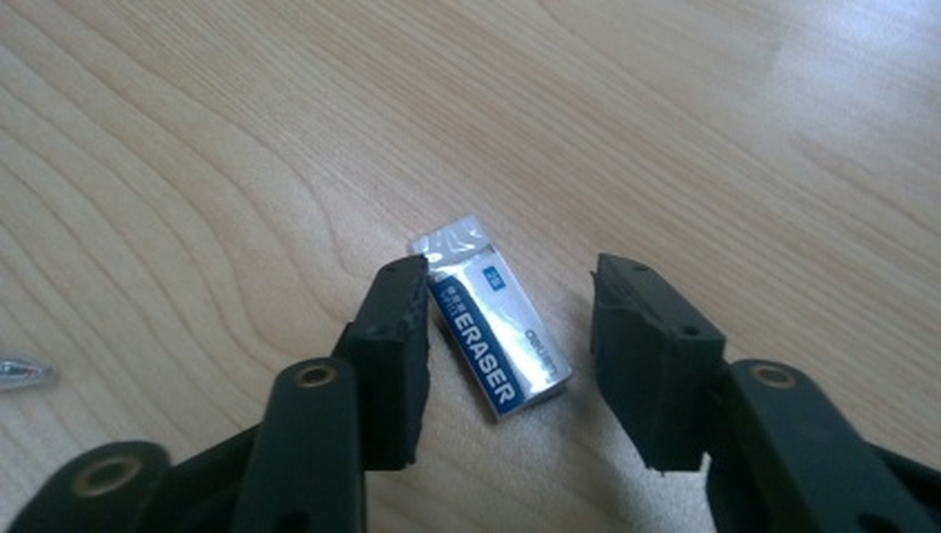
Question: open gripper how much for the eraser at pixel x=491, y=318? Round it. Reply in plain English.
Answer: Measured across, the eraser at pixel x=491, y=318 comes to 2cm.

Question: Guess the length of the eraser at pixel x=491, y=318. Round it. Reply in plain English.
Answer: Measured along its longest side, the eraser at pixel x=491, y=318 is about 4cm.

